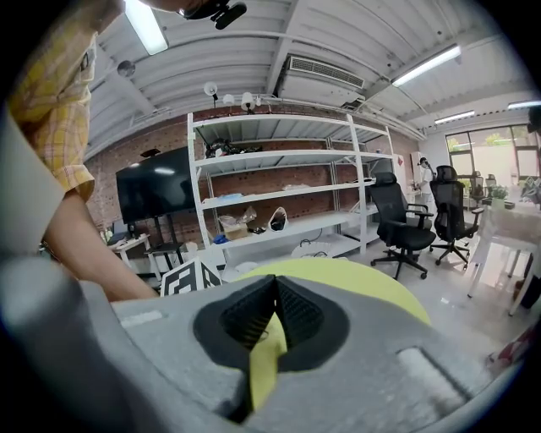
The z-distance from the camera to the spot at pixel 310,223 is 158.6cm.
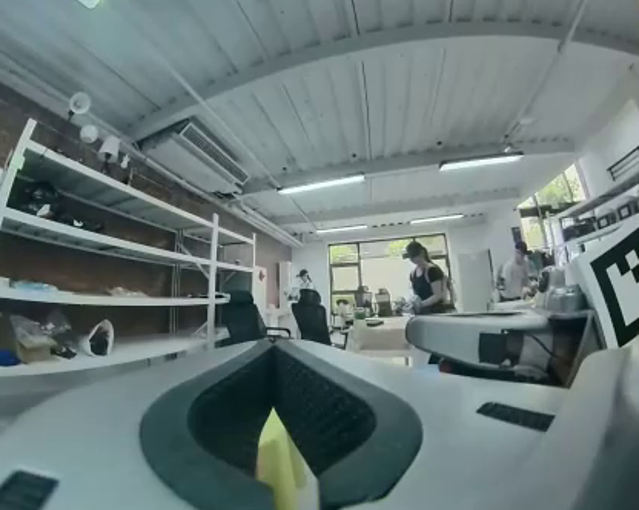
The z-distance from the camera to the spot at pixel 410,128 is 259.6cm.
